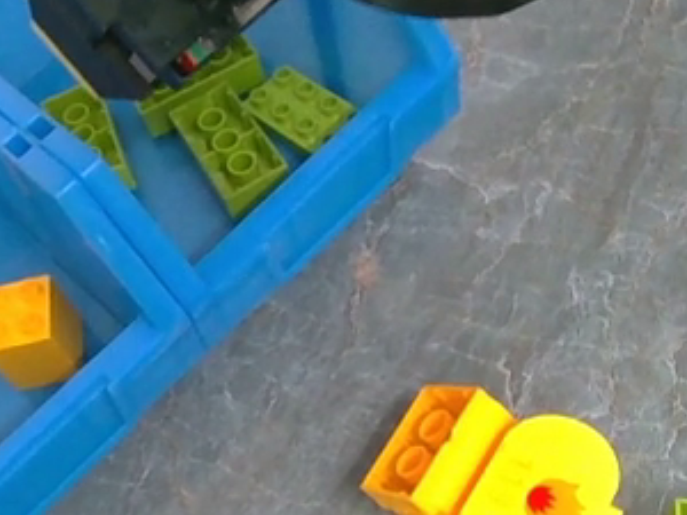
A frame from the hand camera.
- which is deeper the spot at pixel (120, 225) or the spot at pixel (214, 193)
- Probably the spot at pixel (214, 193).
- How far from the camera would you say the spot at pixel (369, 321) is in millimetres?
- It's about 385 mm away.
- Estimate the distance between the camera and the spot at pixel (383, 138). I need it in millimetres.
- About 374 mm from the camera.
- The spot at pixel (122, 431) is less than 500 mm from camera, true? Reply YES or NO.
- YES
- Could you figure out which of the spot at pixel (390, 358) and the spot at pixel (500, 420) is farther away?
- I'd go with the spot at pixel (390, 358).
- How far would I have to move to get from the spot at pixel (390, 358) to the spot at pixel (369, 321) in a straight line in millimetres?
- ~19 mm
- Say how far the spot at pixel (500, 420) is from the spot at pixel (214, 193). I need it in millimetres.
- About 180 mm.
